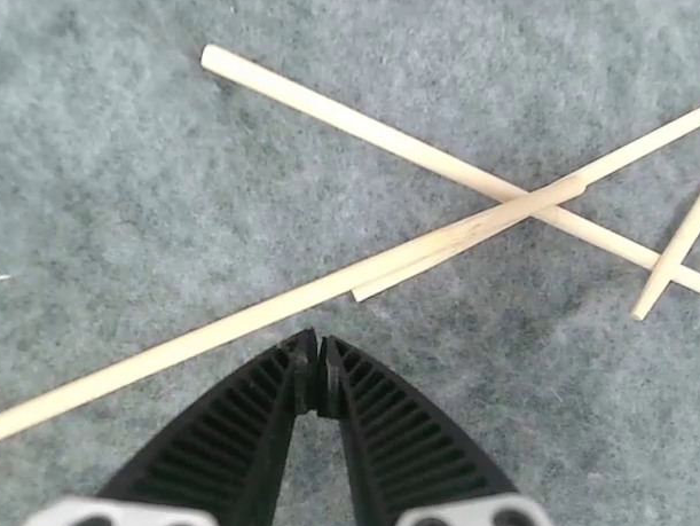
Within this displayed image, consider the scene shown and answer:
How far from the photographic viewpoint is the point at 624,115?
0.163m

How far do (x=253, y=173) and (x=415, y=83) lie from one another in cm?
5.3

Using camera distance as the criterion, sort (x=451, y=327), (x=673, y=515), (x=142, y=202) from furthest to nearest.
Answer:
(x=673, y=515)
(x=451, y=327)
(x=142, y=202)

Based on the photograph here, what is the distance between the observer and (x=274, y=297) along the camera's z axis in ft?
0.454

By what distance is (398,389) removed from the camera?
0.107 meters

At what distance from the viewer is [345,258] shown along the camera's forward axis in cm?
14.3

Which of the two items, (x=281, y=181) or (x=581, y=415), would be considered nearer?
(x=281, y=181)

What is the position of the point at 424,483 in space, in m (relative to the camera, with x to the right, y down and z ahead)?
(0.012, 0.035, 0.083)

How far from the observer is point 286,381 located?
11.1 centimetres

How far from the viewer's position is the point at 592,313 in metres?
0.162

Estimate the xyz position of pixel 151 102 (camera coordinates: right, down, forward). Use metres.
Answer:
(-0.049, -0.039, 0.129)

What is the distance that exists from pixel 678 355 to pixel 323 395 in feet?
0.418

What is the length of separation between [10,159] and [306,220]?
7.0 cm

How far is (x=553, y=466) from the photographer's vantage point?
6.36 inches

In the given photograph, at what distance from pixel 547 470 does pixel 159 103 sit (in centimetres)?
15.4

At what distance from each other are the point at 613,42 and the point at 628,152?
3.4 centimetres

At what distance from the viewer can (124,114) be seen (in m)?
0.128

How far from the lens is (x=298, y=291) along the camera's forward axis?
0.455 ft

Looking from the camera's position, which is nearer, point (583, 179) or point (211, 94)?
point (211, 94)

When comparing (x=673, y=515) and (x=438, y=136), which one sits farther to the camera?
(x=673, y=515)

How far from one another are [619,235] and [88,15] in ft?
0.524

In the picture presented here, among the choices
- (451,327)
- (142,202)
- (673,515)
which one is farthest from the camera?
(673,515)

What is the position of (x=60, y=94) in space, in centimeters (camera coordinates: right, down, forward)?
(-6.8, -4.0, 12.4)
